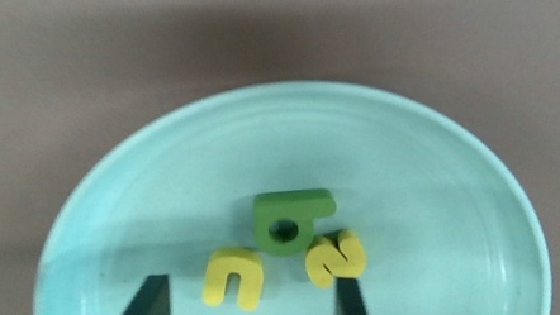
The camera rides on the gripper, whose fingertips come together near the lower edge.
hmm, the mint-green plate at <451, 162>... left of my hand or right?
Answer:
right
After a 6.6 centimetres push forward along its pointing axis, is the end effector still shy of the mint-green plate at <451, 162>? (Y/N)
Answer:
N
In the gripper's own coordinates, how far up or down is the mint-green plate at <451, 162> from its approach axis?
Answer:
up 4.3 centimetres
